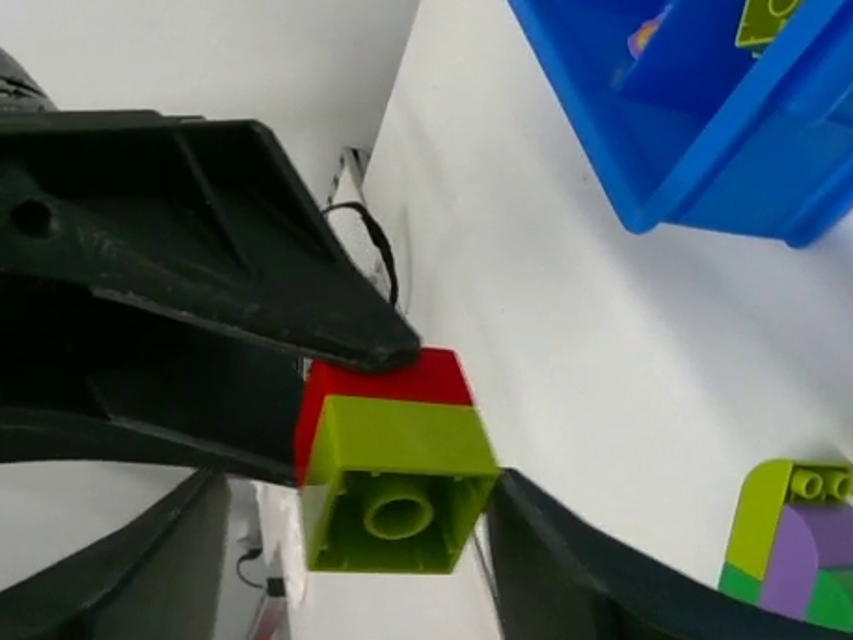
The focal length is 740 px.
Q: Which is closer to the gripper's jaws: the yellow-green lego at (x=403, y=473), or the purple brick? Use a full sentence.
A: Among the yellow-green lego at (x=403, y=473) and the purple brick, the end effector's fingertips are closer to the yellow-green lego.
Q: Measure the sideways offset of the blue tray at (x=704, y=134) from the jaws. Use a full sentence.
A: Laterally, the blue tray lies away from the gripper tips by 0.115 meters to the right.
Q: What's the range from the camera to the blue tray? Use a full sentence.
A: The camera depth at the blue tray is 0.241 meters.
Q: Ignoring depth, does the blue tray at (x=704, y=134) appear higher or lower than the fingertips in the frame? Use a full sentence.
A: In the frame, the blue tray at (x=704, y=134) appears higher than the fingertips.
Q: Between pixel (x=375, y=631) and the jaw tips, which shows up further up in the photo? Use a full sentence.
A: The jaw tips are further up in the photo.
